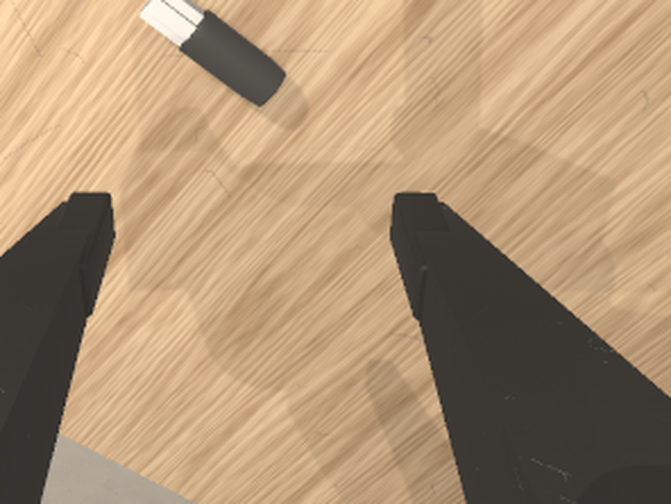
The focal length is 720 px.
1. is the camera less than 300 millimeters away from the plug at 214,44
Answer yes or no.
yes
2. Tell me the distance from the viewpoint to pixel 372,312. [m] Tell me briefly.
In camera coordinates, pixel 372,312 has a depth of 0.281 meters.
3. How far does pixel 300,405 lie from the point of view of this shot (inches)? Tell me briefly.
Measured from the camera, pixel 300,405 is 12.0 inches away.
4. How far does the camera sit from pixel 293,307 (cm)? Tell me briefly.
In camera coordinates, pixel 293,307 has a depth of 27.5 centimeters.
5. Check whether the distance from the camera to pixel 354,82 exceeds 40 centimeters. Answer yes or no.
no
